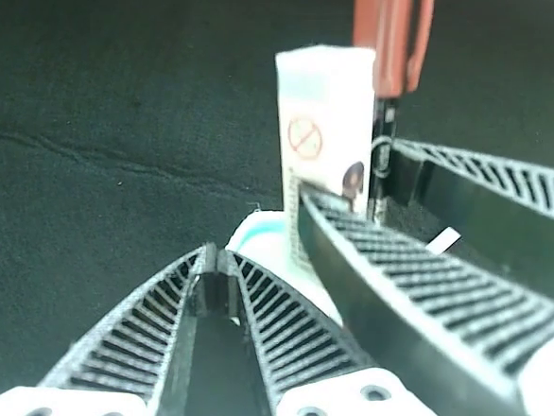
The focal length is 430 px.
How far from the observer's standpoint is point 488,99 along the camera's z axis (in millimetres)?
300

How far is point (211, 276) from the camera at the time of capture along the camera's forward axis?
126mm

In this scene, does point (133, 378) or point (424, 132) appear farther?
point (424, 132)

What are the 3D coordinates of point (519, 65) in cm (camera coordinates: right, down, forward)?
(16.4, -9.6, 29.8)

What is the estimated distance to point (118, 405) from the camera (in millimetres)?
71

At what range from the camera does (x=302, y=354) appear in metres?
0.089

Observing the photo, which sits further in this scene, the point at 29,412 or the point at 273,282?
the point at 273,282

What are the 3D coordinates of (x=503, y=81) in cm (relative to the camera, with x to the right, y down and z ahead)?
(15.3, -8.6, 29.9)

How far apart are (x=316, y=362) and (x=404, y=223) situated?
0.233 meters

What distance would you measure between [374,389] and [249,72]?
31.7cm

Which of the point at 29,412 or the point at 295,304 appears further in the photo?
the point at 295,304

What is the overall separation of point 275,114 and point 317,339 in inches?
10.73

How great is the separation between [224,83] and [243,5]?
7.1 centimetres

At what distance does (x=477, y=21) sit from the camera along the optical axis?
12.20 inches

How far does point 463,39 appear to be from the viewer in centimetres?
31.1

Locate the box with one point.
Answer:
[321, 116]

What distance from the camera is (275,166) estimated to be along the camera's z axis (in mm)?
337

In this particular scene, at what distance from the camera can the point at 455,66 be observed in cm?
31.0
